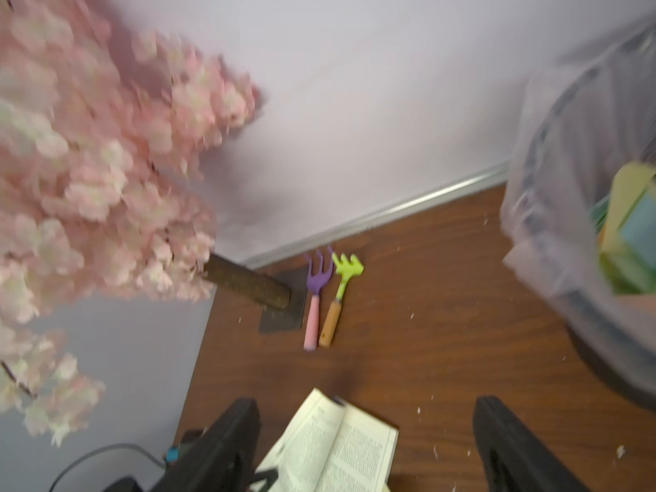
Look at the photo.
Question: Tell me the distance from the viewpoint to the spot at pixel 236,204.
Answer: 618 mm.

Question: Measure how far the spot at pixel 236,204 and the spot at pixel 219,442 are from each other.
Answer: 584 mm.

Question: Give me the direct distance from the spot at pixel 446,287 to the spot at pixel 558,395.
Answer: 191 mm.

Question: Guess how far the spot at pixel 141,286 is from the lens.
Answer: 412 mm.

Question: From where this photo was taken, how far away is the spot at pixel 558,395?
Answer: 307 mm.

